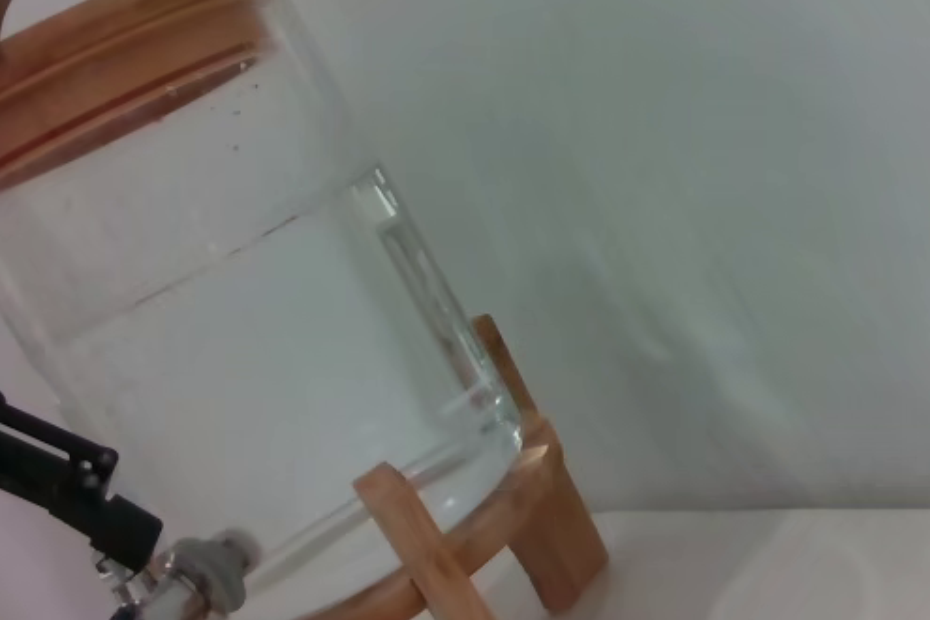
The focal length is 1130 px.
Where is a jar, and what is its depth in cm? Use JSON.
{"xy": [213, 271], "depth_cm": 39.3}
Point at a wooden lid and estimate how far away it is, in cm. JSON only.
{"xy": [138, 51], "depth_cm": 37.6}
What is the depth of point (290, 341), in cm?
40.1
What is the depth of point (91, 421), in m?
0.41
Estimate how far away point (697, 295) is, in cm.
52.0
